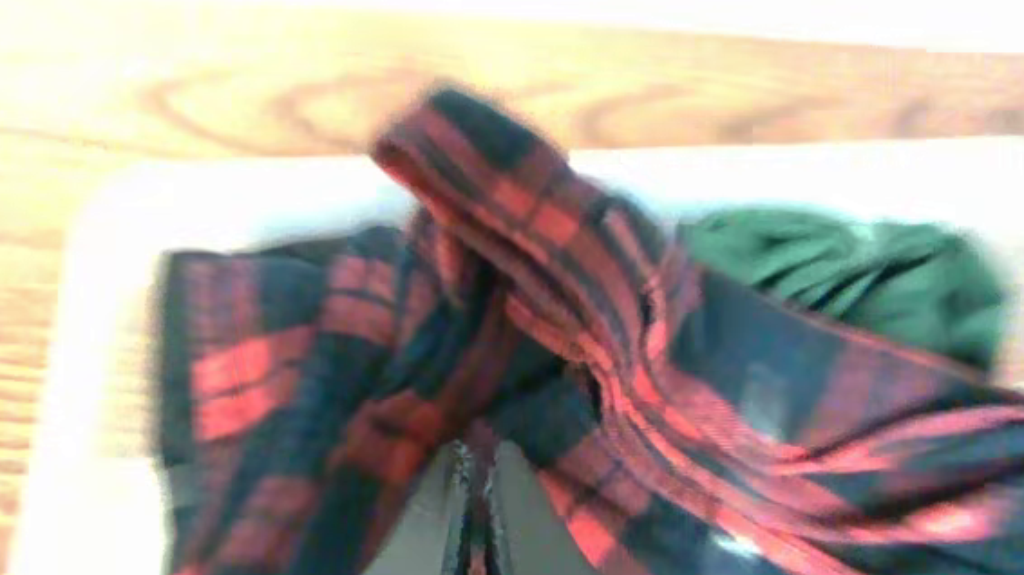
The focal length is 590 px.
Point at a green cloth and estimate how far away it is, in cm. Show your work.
Pixel: (842, 272)
Edge pixels: (714, 213), (1006, 314)
Size in pixels = sqrt((1006 - 714)**2 + (314 - 213)**2) = 309 px
True size ~ 13.6 cm
Depth = focal length * true size / size in pixels = 590 * 13.6 / 309 = 26.0 cm
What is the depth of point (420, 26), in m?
0.426
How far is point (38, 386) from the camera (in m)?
0.298
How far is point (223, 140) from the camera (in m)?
0.370
